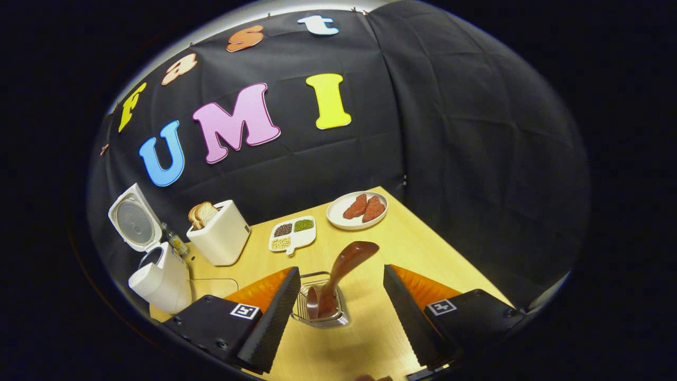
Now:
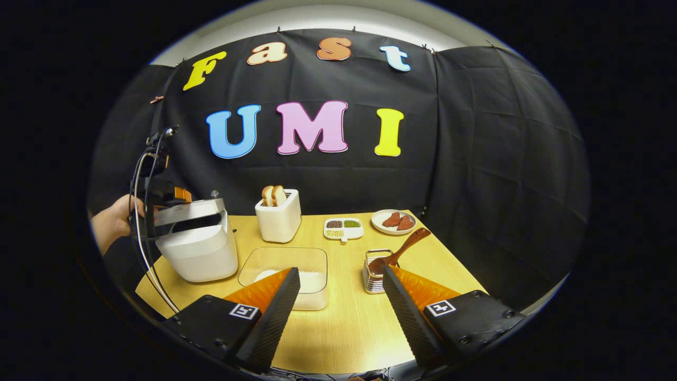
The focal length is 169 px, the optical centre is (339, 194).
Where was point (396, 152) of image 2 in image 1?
[346, 120]
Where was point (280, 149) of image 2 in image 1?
[208, 158]
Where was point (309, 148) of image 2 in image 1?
[237, 147]
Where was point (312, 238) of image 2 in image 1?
[259, 254]
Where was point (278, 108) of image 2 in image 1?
[194, 115]
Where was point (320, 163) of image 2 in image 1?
[256, 160]
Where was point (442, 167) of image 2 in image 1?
[410, 125]
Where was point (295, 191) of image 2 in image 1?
[228, 202]
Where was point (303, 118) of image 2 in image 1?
[221, 117]
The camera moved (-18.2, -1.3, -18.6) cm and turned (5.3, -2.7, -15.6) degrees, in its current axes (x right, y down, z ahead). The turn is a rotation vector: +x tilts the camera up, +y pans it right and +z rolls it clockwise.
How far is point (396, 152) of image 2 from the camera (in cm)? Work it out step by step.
Match in image 1: (346, 120)
Lens distortion: too large to triangulate
Depth ~ 93.3 cm
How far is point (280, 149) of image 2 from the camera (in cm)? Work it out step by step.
Match in image 1: (208, 158)
Lens distortion: too large to triangulate
Depth ~ 79.9 cm
